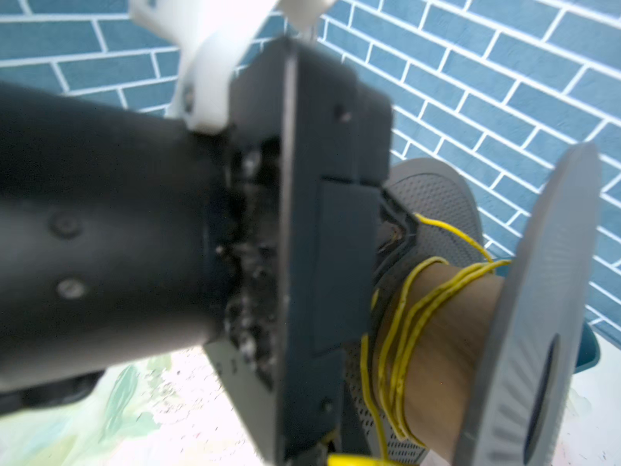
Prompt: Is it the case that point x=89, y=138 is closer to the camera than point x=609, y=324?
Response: Yep

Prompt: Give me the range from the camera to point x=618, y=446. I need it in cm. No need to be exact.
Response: 31 cm

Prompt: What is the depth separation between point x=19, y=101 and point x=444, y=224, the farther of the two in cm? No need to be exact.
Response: 10 cm

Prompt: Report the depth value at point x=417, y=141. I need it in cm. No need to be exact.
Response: 55 cm

